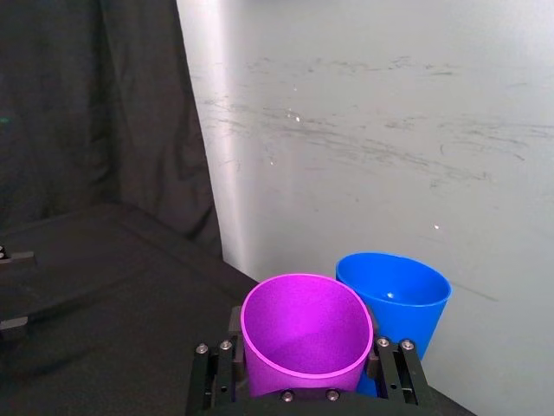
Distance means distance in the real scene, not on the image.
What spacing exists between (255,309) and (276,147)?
0.67 m

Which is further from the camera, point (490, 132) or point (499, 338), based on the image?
point (499, 338)

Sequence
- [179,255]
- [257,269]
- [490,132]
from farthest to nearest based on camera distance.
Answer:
[257,269]
[179,255]
[490,132]

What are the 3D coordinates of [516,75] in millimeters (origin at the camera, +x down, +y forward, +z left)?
(-167, 426, -303)

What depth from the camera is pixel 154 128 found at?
80.4cm

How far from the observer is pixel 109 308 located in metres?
0.45

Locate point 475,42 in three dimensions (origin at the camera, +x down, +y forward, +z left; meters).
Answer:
(-0.220, 0.448, -0.264)

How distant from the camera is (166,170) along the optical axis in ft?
2.76

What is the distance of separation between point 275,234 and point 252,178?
0.16m

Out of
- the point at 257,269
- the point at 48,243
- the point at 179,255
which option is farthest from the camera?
the point at 257,269

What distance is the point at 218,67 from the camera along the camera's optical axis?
34.12 inches

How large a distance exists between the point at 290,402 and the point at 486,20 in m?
0.52

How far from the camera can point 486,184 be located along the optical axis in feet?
1.60

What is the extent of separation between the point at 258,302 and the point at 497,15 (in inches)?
18.99

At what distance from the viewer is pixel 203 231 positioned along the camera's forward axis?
90.5 cm

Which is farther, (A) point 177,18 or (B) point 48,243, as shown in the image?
(A) point 177,18

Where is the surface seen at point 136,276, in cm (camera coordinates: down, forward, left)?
(10.2, 51.4, 21.2)

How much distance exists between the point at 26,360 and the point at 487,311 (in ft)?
2.08

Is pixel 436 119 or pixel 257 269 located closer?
pixel 436 119

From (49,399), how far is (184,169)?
59.8 centimetres

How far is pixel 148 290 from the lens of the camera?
480 millimetres

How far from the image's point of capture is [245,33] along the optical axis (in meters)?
0.77

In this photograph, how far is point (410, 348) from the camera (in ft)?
0.45
